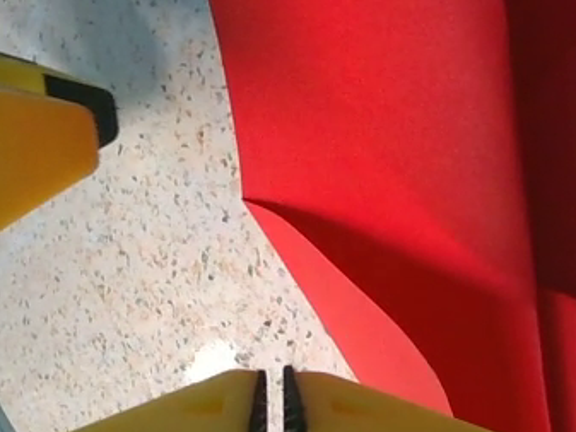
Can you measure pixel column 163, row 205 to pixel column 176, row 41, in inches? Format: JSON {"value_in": 2.1}
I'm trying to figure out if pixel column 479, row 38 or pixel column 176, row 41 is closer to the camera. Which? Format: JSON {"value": "pixel column 479, row 38"}
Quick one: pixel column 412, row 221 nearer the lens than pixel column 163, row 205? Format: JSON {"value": true}
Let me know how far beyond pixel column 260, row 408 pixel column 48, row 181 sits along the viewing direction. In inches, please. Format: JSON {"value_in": 2.1}
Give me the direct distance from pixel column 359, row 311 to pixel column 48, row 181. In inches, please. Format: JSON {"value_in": 2.9}
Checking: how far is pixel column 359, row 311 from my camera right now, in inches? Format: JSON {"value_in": 6.0}
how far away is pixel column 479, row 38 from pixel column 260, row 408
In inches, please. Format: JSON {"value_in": 2.7}
